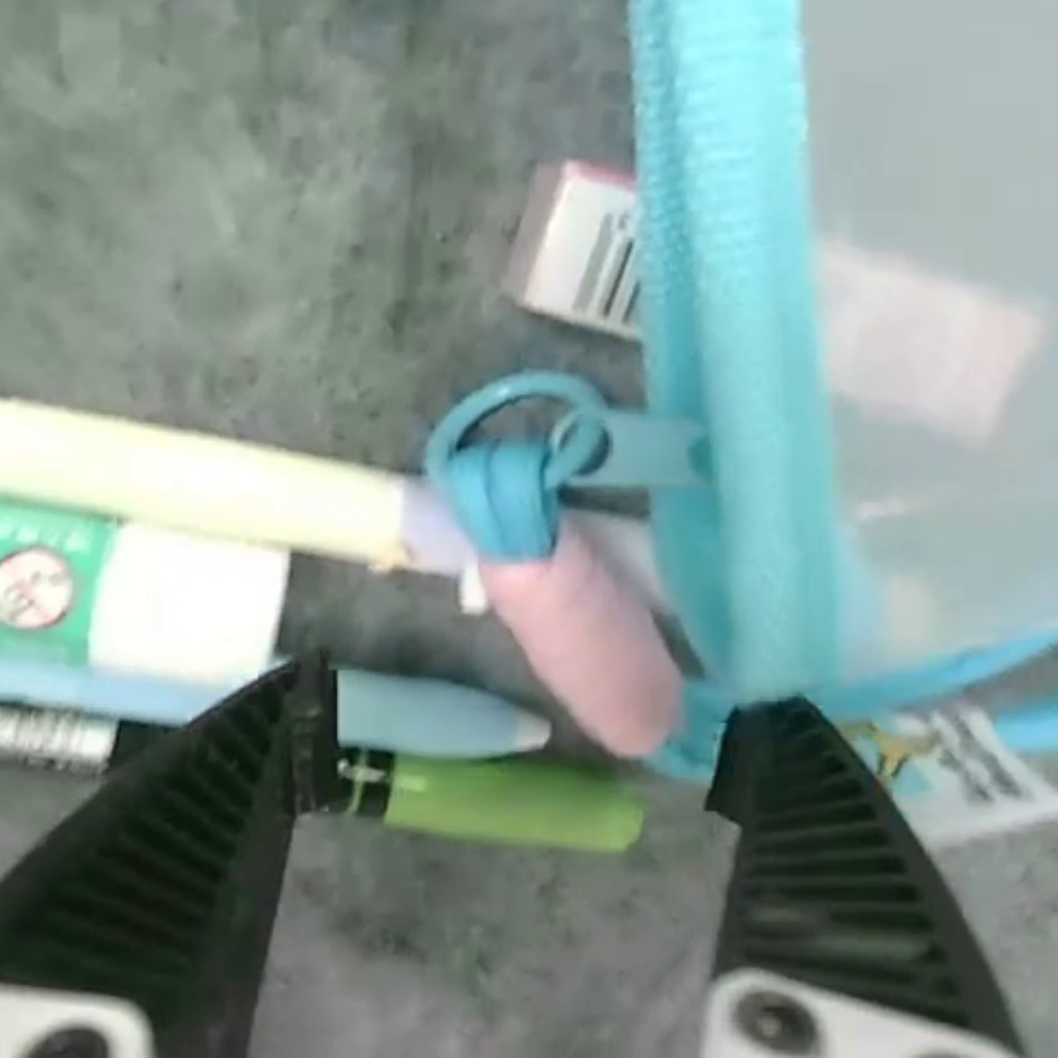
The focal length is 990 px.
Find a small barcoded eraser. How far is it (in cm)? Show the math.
Pixel: (585, 243)
Endpoints: (570, 162), (570, 322)
Size in the image = 322 - 162 = 160 px
Physical size ≈ 1.8 cm
Distance = focal length × physical size / size in the image = 990 × 1.8 / 160 = 11.1 cm
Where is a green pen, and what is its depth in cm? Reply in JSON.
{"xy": [486, 801], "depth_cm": 15.4}
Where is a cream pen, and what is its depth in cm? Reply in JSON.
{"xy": [137, 474], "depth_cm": 12.1}
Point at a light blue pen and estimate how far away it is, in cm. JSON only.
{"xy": [419, 715], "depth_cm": 14.8}
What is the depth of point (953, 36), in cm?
11.6
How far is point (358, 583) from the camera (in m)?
0.145
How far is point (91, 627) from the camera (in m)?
0.123
